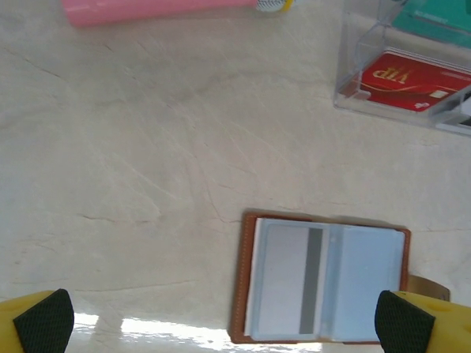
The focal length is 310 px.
[request] Going by the image alone, is the red card on the right or the left of the brown cover at [237, 325]?
[reply] right
[request] Does a forward translation of 0.04 m carry the gripper's fingertips past the point level with the brown cover at [237, 325]? (yes/no)
[reply] no
[request] In the image, which vertical direction moves the gripper away from the brown cover at [237, 325]?
[reply] up
[request] To land on the red card, should the brown cover at [237, 325] move up or down on screen?
[reply] up
